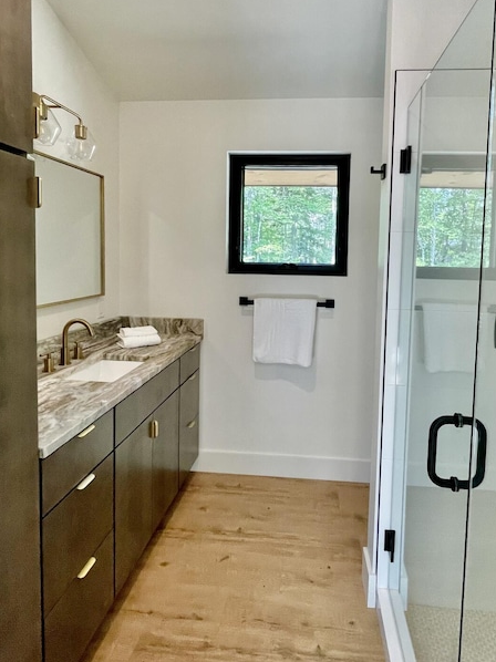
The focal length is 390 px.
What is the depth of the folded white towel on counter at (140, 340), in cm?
217.0
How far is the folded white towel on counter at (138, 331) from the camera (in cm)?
224.0
